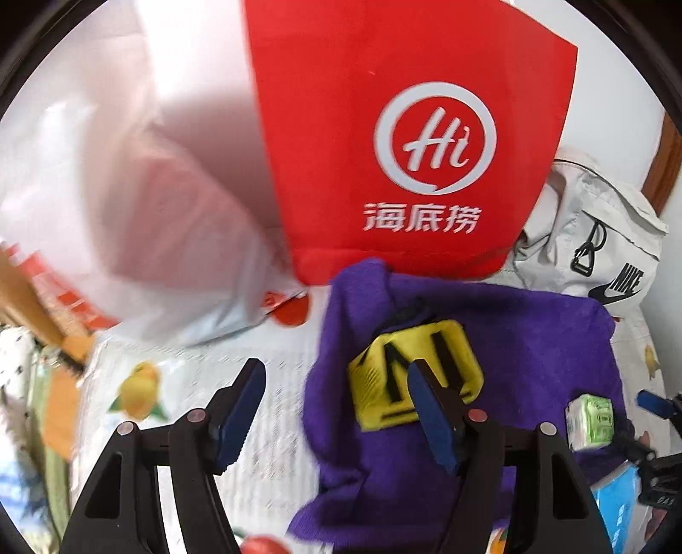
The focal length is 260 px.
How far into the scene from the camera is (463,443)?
2.53 inches

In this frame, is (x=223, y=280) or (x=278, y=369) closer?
(x=223, y=280)

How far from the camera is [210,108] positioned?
188 millimetres

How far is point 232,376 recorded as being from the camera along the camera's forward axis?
8.32 inches

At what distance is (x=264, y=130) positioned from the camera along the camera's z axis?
13.5cm

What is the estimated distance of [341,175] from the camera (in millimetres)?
163

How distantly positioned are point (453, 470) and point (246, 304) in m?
0.199

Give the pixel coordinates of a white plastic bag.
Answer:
[141,213]

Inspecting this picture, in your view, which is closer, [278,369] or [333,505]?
[333,505]

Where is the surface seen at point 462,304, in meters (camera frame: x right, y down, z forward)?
(0.118, 0.008, 0.226)

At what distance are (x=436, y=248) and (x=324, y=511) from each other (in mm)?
221

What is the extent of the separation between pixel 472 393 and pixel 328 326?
12.7 centimetres

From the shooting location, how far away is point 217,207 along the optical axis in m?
0.168

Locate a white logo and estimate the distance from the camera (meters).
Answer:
(409, 141), 0.140 meters

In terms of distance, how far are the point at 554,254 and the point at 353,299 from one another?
0.228m

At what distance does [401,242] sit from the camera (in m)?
0.213

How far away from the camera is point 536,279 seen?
0.242 meters

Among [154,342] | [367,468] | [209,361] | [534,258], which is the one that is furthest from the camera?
[534,258]

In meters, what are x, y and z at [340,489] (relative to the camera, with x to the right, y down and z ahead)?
(0.003, 0.125, 0.136)
